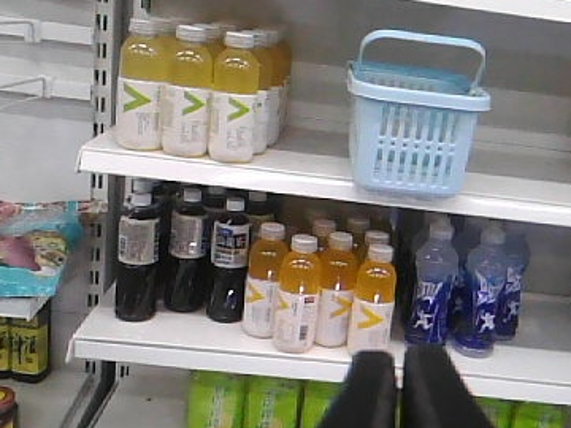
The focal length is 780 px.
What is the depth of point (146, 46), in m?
1.093
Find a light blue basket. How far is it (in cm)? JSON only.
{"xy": [414, 113], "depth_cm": 104.9}
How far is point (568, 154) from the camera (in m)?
1.493
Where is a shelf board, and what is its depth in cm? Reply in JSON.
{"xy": [552, 365], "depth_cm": 131.5}
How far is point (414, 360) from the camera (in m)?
0.114
